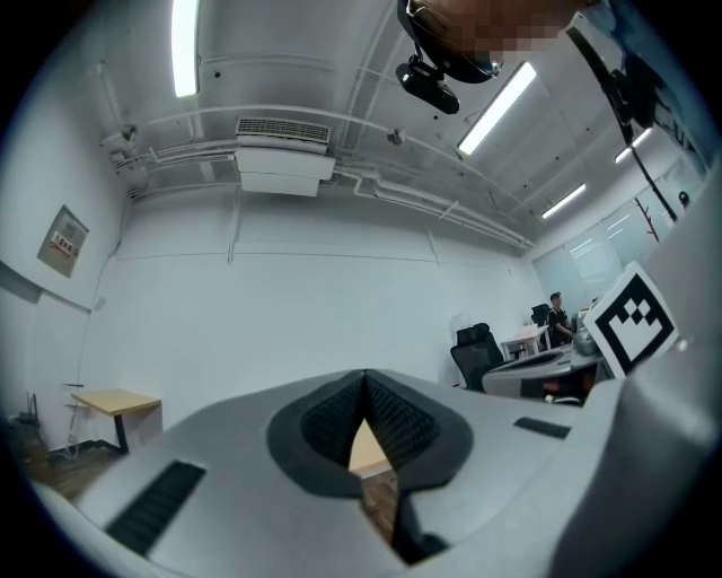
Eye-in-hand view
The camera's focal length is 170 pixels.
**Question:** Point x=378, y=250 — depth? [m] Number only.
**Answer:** 1.84

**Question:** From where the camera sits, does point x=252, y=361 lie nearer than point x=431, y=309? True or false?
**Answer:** True

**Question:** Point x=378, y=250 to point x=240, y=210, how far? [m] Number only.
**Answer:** 1.52

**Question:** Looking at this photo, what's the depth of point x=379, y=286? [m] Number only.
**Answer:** 1.68

